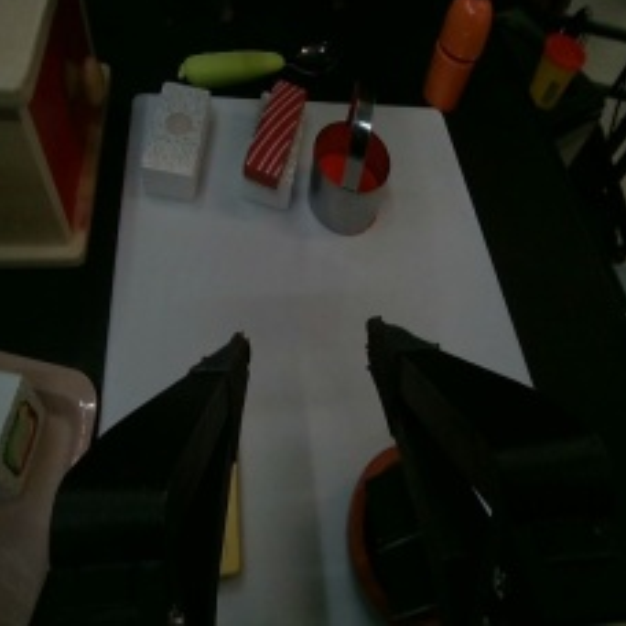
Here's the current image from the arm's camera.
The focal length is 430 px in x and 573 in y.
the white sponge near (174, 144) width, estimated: 4.4 cm.
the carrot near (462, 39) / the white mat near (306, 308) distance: 23.2 cm.
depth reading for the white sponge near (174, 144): 30.9 cm.
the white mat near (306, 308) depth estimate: 29.6 cm.
